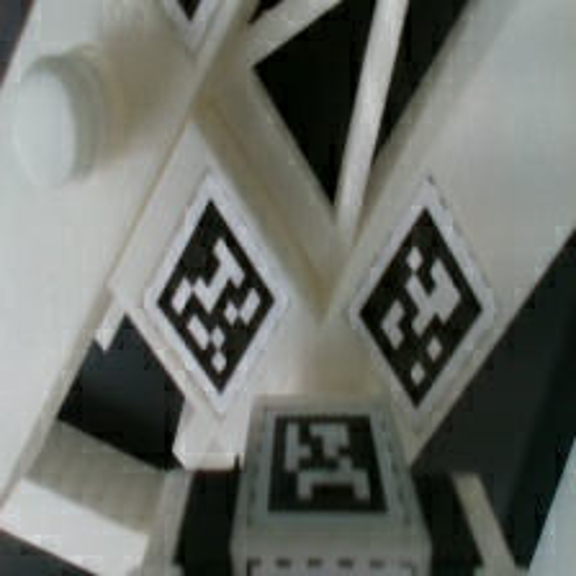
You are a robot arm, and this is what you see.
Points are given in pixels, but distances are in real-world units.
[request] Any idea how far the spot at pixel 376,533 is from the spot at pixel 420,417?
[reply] That's roughly 43 mm.
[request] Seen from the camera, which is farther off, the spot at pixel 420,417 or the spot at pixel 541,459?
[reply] Farther: the spot at pixel 541,459
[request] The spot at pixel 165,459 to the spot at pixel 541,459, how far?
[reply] Around 196 mm, point to point.
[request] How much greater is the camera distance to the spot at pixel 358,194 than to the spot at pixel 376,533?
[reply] By about 37 mm.
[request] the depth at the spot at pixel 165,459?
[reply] It's 216 mm away.
